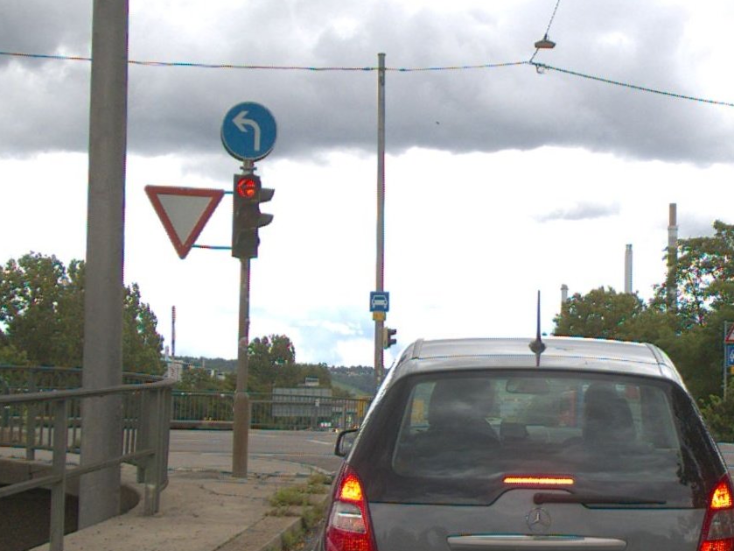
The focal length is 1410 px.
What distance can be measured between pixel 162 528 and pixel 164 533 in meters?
0.32

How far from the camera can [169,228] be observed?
15.4 metres

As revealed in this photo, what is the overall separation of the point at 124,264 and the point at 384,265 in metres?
34.7

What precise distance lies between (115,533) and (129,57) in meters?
3.84

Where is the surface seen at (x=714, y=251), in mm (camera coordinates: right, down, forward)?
(17839, -1225, 71491)

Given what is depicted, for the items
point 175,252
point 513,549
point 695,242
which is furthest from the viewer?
point 695,242

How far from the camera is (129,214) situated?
39.5 feet

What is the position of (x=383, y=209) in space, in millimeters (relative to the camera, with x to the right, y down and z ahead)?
(576, -2052, 46822)

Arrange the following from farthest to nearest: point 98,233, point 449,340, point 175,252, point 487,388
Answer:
point 175,252
point 98,233
point 487,388
point 449,340

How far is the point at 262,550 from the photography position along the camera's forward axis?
9672 mm

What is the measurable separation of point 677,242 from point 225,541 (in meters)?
67.8

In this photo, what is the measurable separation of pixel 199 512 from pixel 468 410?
20.5 feet

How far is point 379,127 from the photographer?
1855 inches

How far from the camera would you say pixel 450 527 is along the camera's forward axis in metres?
5.02

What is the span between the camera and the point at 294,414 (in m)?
42.0

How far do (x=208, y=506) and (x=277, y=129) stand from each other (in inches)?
187

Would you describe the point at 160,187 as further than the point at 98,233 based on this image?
Yes

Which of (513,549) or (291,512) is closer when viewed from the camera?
(513,549)

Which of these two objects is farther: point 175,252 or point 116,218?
point 175,252

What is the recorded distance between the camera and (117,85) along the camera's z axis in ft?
39.3

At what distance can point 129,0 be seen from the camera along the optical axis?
39.7 feet

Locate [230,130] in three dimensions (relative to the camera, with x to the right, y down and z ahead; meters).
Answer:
(-1.45, -1.49, 15.61)

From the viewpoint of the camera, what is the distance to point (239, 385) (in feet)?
128
